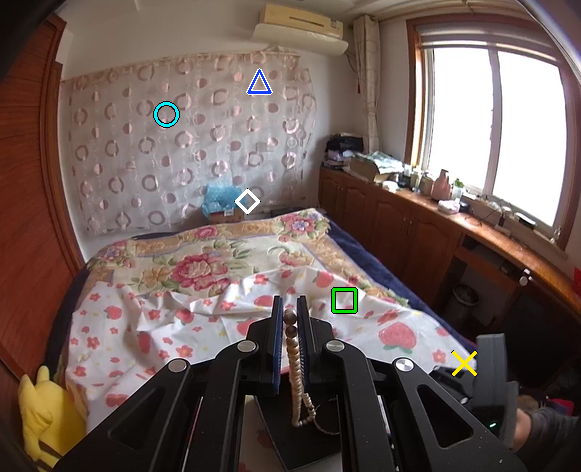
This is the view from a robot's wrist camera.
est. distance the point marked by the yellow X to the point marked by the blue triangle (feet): 7
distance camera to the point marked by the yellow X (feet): 1
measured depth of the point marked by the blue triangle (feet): 5
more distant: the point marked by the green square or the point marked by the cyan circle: point marked by the cyan circle
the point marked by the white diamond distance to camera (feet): 7
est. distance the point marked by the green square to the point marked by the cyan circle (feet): 6
